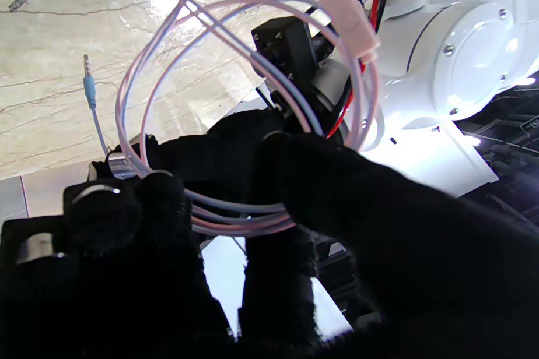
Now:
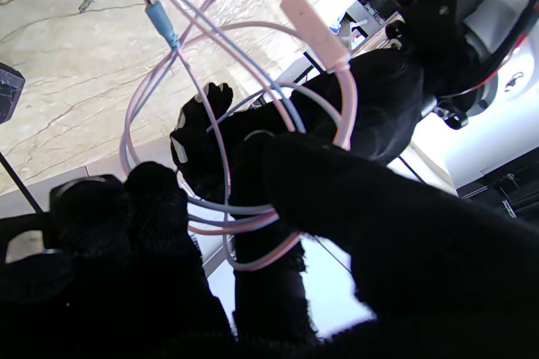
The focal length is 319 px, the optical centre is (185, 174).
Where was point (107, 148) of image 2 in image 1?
[45, 160]
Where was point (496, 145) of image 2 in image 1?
hidden
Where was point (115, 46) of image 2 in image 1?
[52, 53]
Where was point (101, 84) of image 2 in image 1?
[36, 90]
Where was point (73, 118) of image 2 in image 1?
[4, 122]
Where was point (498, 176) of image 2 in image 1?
hidden
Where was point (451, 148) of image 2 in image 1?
hidden
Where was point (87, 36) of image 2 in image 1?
[19, 37]
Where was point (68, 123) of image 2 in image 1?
out of view
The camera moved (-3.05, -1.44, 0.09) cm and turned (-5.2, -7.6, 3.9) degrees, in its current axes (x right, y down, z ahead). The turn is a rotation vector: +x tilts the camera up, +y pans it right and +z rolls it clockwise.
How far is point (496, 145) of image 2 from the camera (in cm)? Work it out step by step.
Match in image 1: hidden, so can't triangulate
Depth by eye ≈ 374.7 cm
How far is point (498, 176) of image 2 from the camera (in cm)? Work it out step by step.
Match in image 1: hidden, so can't triangulate
Depth by eye ≈ 392.5 cm
